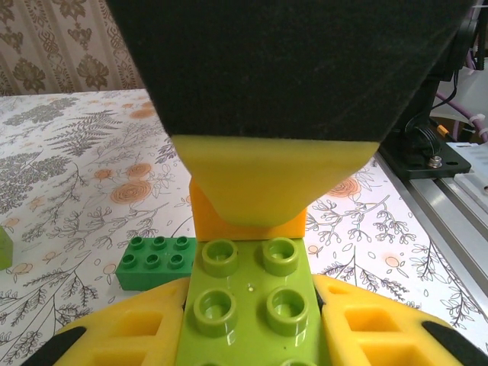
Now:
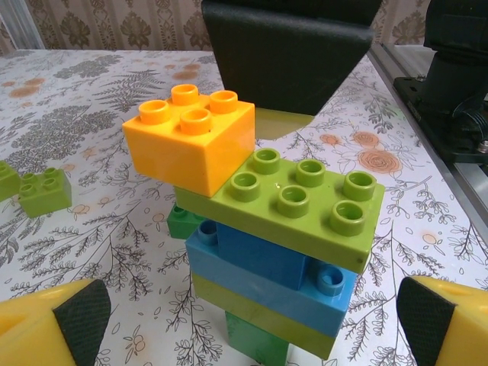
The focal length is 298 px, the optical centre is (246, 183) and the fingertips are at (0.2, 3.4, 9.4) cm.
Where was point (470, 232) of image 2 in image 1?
[431, 249]
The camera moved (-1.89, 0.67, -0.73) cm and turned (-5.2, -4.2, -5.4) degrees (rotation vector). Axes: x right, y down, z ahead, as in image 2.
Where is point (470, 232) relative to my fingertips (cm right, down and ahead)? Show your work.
In image 1: (431, 249)
Lens distortion: small, but there's too little parallax to triangulate reliably
Depth ≈ 21.6 cm
Right of the camera ≈ 16.5 cm
Down from the camera ≈ 3.6 cm
From the fingertips = (right, down, depth) − fingertips = (16.5, 3.6, 21.6) − (0.2, 3.4, 9.4) = (16.3, 0.2, 12.2) cm
Is that point where the fingertips would close? no
